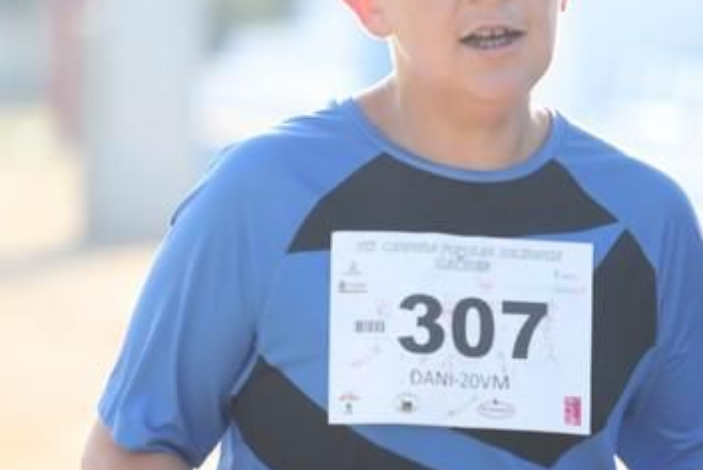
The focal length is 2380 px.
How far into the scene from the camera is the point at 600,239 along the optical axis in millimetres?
2530

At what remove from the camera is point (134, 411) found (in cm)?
247

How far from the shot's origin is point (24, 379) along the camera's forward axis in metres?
12.2

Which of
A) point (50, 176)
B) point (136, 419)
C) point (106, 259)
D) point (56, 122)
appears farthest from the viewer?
point (56, 122)

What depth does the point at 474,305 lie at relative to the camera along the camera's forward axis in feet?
8.13

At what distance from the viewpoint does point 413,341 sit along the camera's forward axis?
2.47m

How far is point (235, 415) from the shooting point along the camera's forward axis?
99.3 inches

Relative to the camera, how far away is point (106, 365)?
1280 centimetres

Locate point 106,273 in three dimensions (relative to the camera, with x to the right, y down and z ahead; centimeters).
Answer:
(-188, 30, 1833)

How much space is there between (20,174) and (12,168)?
146 centimetres

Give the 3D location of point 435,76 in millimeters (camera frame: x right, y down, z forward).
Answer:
(90, -170, 2545)

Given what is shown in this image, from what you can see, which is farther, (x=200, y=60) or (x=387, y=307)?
(x=200, y=60)

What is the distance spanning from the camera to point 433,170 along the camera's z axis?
99.3 inches

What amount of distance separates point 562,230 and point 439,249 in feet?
0.45

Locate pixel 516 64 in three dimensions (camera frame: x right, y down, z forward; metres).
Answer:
(0.18, -0.18, 2.52)

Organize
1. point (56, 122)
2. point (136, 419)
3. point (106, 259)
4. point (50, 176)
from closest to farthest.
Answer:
point (136, 419) < point (106, 259) < point (50, 176) < point (56, 122)

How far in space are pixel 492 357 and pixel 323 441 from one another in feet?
0.65

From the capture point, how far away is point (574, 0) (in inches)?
661

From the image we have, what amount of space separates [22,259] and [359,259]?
1747 centimetres

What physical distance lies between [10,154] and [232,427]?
118 feet

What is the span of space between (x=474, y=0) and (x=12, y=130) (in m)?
46.0
